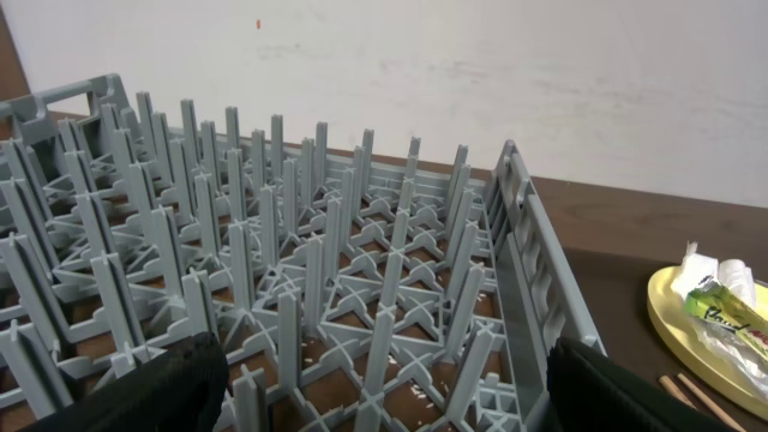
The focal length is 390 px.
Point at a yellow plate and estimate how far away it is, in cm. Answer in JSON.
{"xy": [670, 319], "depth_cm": 34.2}
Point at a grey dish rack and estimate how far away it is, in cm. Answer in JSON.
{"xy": [316, 256], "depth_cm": 25.9}
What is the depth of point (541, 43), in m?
0.530
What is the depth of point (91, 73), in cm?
56.9
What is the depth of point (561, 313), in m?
0.244
